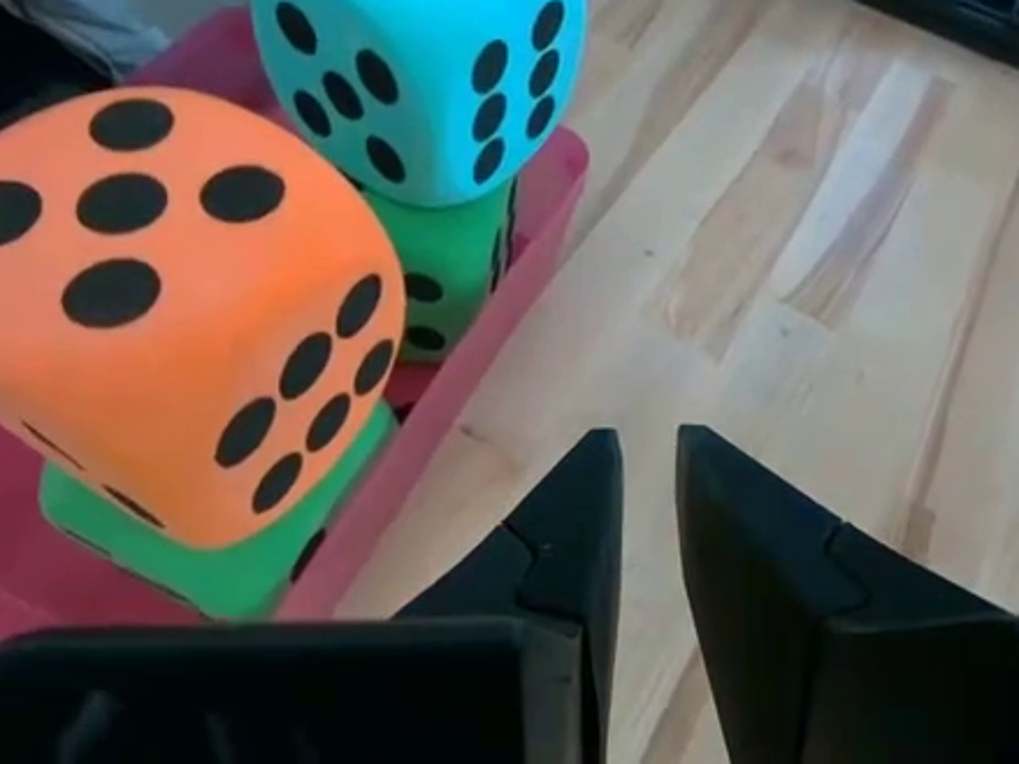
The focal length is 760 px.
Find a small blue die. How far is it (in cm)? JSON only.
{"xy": [421, 22], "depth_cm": 20.5}
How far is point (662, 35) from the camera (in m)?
0.48
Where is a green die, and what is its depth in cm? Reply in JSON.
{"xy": [230, 579], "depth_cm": 20.0}
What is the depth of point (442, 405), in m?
0.28
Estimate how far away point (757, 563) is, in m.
0.07
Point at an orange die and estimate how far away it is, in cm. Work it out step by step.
Position in the image: (142, 277)
Endpoints: (40, 448), (275, 125)
Apparent size = √((275 - 40)² + (448 - 125)²) = 399 px
True size ≈ 8.3 cm
Depth = focal length × true size / apparent size = 760 × 8.3 / 399 = 15.8 cm
